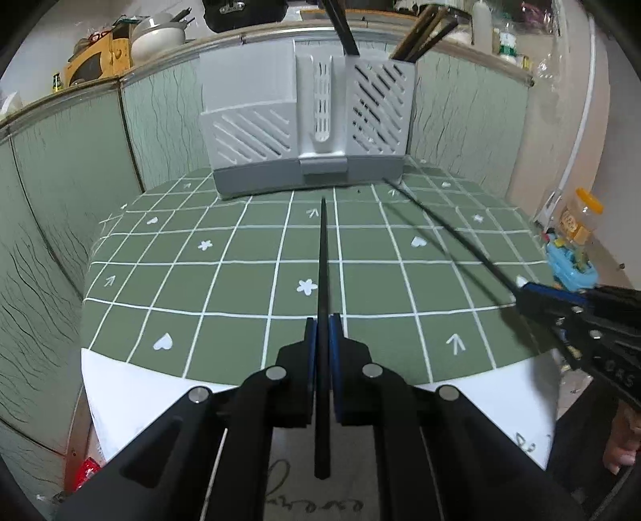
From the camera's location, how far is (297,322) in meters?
0.151

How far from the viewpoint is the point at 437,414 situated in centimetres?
5.9

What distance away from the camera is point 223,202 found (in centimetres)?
26.6

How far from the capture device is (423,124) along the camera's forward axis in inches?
22.12

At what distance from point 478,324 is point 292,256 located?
5.90 inches

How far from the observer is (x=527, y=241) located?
21.2 cm

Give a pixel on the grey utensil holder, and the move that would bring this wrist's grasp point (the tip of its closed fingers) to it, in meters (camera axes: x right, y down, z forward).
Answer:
(308, 124), offset (-0.012, -0.189, 0.107)

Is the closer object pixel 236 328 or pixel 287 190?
pixel 236 328

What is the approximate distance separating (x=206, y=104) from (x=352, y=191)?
201 mm

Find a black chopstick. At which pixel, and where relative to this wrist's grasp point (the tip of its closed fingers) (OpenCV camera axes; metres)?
(322, 261), offset (0.002, -0.038, 0.046)

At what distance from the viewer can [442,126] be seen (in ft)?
1.823

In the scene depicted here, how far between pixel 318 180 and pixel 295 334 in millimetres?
194

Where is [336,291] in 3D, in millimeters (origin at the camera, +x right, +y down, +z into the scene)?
(11, 17, 168)

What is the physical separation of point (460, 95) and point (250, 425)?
0.791 meters

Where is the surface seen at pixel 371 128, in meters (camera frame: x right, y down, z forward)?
(0.059, -0.157, 0.246)

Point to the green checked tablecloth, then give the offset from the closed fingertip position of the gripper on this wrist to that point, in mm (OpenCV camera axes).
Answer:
[240,289], offset (-57, -18, 40)

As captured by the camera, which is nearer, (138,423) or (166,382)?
(138,423)

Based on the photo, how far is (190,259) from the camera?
195 mm

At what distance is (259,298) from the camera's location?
16.5cm

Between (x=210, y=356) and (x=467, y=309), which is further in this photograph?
(x=467, y=309)
